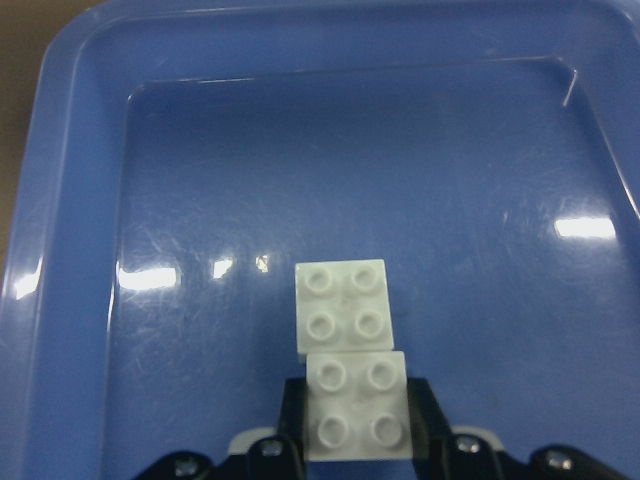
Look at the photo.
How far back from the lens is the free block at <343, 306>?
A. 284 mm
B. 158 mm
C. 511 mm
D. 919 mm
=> B
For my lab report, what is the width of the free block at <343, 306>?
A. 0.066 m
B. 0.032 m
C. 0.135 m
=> B
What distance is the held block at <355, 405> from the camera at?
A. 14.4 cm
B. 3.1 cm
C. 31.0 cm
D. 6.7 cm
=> A
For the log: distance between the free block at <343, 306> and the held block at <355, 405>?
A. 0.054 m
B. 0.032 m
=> B
